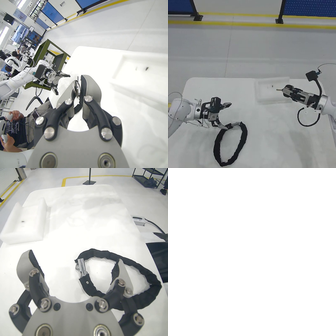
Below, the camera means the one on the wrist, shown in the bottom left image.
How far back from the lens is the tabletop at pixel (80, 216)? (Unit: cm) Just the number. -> 37.6
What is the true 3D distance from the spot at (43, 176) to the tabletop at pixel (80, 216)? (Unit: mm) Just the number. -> 3597
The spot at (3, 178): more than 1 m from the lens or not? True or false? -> True.
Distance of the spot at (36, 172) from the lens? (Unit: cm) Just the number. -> 276.0
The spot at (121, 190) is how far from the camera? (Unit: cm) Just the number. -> 185.5
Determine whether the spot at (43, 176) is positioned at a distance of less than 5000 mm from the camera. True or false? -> True.
